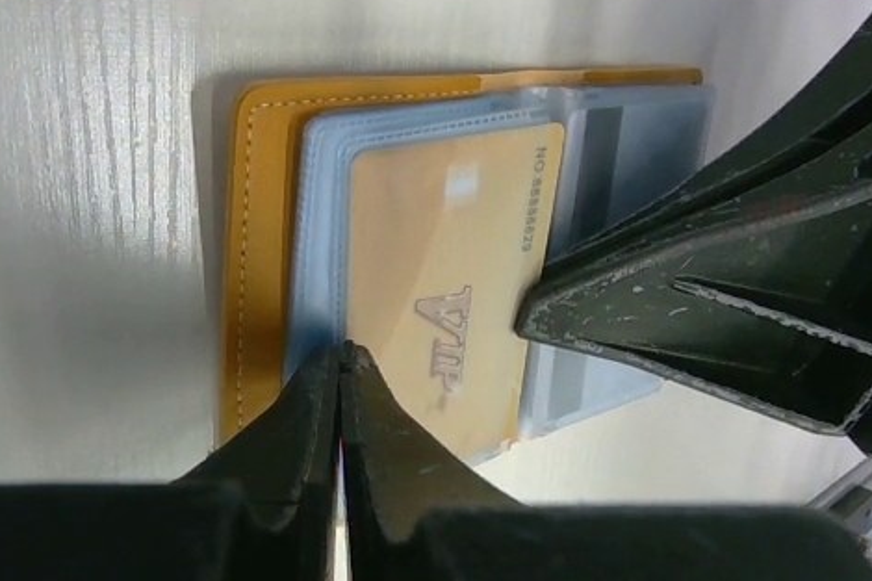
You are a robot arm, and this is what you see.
To be level with the gold card @ (449,218), the gripper must still advance 1.1 in.
In the left-right direction, the gold card @ (449,218) is displaced from the claw by 0.9 in to the right.
